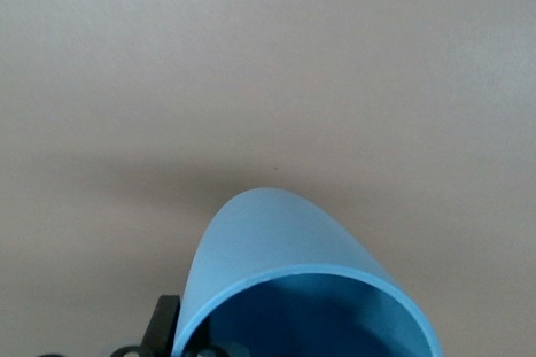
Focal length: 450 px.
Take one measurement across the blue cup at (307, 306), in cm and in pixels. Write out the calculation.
Actual span ≈ 6.5 cm
Opposite edges: (181, 306), (417, 306)
Span in pixels = 417 - 181 = 236 px
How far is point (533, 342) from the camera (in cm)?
38.4
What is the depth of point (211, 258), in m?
0.147
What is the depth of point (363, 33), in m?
0.322
